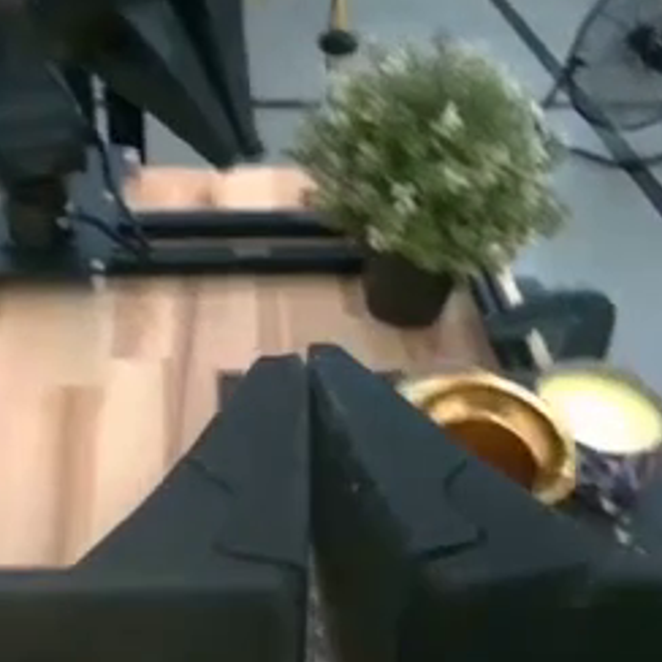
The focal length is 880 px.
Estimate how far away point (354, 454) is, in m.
0.079
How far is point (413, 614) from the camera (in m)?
0.064
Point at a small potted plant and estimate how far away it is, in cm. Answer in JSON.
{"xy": [430, 147], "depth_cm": 58.0}
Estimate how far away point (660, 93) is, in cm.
258.9
